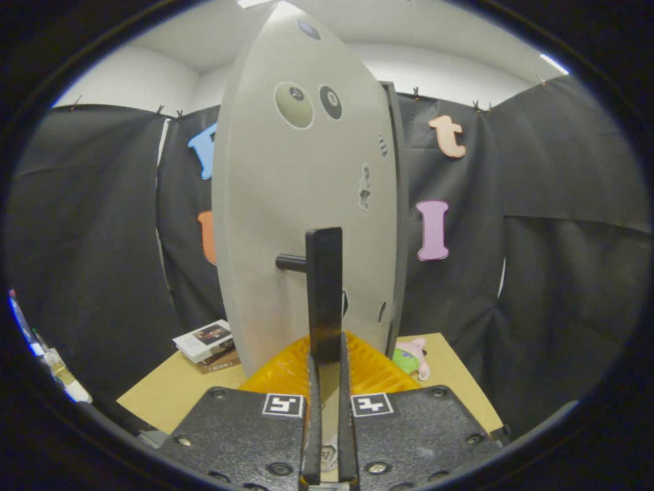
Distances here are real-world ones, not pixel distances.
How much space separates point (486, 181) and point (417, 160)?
148 millimetres

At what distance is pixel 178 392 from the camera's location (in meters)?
0.183

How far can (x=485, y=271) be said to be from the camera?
0.352 metres

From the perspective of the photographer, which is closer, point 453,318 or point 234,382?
point 234,382

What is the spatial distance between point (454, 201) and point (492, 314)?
287 mm

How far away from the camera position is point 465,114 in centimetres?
30.8

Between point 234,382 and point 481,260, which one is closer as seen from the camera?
point 234,382

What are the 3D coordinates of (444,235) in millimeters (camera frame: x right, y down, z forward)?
(204, -21, 350)

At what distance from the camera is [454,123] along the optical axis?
0.314 meters

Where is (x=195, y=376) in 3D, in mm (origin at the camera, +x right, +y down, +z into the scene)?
(-191, 213, 226)

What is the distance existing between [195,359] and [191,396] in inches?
2.60

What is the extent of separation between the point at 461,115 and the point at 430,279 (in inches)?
15.10

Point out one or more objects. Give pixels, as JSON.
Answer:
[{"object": "pale grey shoe cabinet door", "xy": [291, 204]}]

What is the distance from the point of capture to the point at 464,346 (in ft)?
1.253

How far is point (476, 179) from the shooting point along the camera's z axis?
1.085 ft

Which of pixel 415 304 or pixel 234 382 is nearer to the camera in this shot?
pixel 234 382

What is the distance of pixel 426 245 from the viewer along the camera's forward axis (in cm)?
35.5

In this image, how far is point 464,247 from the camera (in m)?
0.352
